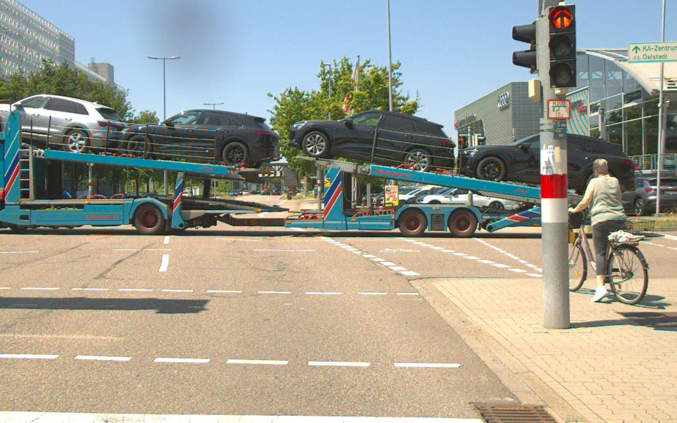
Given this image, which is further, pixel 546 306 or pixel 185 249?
pixel 185 249

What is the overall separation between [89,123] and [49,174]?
292cm

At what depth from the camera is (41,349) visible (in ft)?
22.0

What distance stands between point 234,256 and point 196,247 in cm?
253

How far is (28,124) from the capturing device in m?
22.1

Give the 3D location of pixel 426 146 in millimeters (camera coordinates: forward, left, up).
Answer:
(21052, -2471, 1749)

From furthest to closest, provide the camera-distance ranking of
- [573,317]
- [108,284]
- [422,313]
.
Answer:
[108,284] > [422,313] > [573,317]

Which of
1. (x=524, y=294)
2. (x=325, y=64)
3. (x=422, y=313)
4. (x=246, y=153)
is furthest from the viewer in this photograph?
(x=325, y=64)

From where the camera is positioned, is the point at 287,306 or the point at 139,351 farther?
the point at 287,306

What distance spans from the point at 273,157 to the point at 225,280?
1015 centimetres

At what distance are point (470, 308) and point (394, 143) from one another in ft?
39.7

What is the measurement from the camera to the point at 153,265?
13.5 metres

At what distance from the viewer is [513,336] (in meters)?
7.53

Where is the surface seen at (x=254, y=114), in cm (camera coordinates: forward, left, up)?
(2155, 243, 268)

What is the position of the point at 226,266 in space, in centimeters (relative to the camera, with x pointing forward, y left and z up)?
(1348, 203, -93)

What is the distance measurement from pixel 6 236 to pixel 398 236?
37.5 ft

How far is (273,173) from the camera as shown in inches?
887

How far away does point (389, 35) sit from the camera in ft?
105

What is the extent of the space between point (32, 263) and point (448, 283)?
7825 mm

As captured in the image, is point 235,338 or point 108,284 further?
point 108,284

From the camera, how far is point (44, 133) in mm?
22413

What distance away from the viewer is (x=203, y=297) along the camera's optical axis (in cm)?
983

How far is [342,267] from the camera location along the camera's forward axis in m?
13.3
